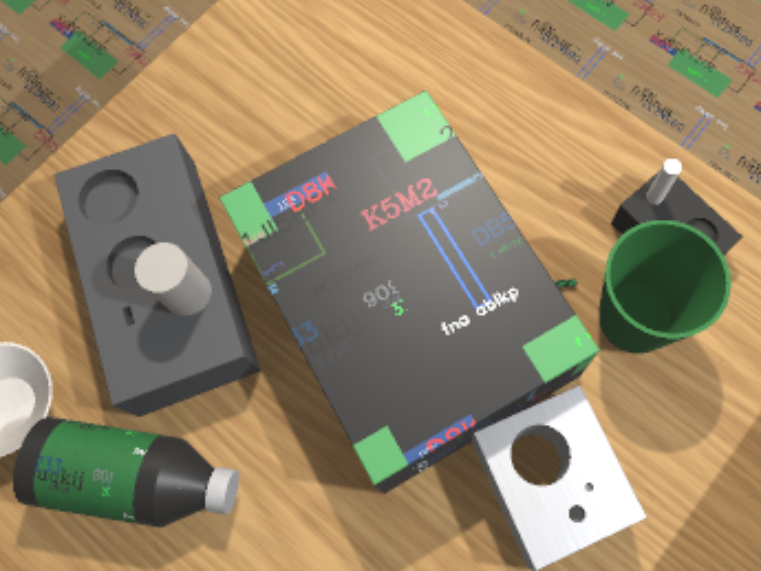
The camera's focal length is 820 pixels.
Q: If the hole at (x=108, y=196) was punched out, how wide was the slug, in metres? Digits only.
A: 0.045
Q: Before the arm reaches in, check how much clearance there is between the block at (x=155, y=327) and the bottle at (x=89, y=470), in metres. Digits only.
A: 0.012
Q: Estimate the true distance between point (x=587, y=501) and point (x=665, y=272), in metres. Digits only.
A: 0.180
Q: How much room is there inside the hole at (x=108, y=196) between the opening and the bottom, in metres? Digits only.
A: 0.012
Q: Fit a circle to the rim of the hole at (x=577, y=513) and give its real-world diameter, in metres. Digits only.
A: 0.011
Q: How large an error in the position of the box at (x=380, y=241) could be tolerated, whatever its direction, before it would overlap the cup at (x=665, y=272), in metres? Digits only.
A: 0.023
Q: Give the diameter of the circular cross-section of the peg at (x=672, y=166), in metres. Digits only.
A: 0.013
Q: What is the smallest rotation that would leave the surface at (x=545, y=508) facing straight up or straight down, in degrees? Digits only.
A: 0
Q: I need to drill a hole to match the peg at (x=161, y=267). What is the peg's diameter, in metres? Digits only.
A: 0.034
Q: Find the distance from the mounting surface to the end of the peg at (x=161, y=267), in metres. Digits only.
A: 0.058
